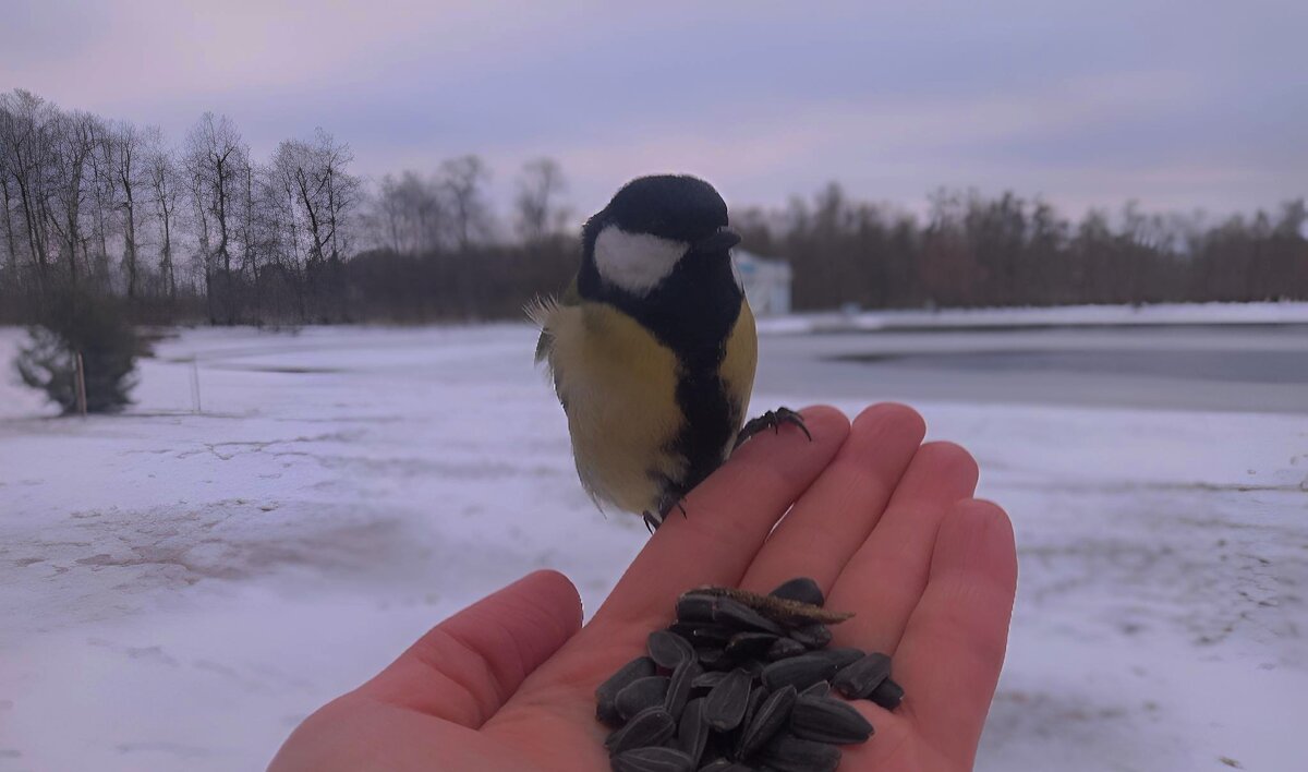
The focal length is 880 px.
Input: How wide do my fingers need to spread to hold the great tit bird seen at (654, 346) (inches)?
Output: 1.7 inches
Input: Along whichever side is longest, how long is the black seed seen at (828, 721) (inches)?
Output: 0.6 inches
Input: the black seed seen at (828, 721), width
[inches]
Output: 0.3 inches
